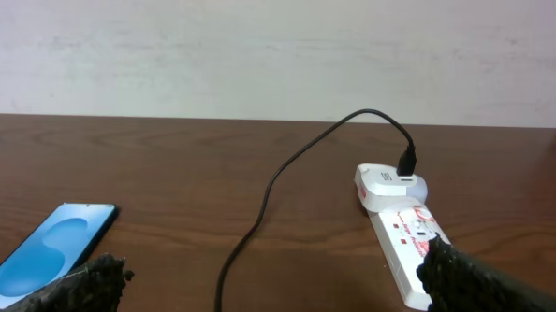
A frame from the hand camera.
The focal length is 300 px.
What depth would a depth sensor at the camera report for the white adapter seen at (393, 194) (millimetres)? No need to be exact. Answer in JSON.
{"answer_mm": 334}
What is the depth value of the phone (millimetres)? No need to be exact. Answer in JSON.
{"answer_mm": 307}
